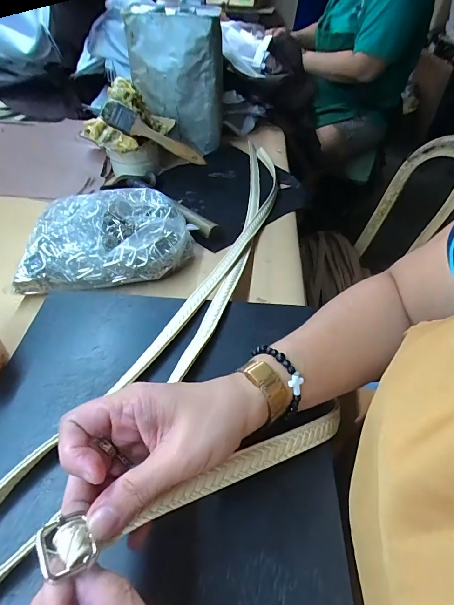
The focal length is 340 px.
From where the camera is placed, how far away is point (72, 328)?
1.192 ft

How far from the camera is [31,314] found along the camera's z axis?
0.401m

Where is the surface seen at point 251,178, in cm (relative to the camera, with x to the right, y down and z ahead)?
(4.7, -23.6, 65.1)

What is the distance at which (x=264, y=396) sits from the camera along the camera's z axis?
23.7 centimetres

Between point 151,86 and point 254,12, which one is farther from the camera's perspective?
point 254,12

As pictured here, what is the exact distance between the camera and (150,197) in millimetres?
476

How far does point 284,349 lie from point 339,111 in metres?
1.136

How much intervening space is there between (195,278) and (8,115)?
69.9 centimetres

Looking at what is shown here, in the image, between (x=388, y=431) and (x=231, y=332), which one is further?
(x=231, y=332)

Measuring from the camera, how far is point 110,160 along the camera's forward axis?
23.95 inches

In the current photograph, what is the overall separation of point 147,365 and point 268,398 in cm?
13.4

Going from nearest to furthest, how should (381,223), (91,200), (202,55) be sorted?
(91,200), (202,55), (381,223)

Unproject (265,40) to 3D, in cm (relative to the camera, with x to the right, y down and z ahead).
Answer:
(12.5, -84.7, 110.4)

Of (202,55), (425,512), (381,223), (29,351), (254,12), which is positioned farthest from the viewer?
(254,12)

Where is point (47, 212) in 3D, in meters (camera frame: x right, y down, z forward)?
(-0.231, -0.116, 0.444)

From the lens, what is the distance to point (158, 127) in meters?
0.584

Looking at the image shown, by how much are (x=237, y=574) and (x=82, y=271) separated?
0.327 meters

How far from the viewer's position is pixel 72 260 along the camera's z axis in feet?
1.307

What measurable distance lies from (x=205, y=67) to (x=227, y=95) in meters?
0.162

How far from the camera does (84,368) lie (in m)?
0.334

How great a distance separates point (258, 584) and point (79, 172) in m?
0.634

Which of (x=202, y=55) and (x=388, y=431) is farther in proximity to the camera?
(x=202, y=55)

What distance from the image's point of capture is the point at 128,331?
0.356m
